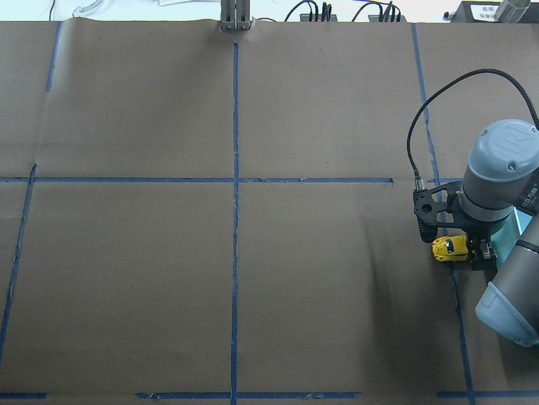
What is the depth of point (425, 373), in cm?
77.0
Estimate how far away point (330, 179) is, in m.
0.901
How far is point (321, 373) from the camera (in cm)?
76.8
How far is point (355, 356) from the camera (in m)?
0.785
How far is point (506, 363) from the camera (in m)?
0.784
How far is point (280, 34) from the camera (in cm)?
102.8
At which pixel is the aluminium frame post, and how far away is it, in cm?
(235, 14), 99.3 cm
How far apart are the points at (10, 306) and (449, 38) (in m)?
1.067
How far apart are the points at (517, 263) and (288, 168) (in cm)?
46.6
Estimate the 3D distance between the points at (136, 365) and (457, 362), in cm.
54.9
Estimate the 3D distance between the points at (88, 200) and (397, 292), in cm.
60.7
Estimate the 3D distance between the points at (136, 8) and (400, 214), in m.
0.866
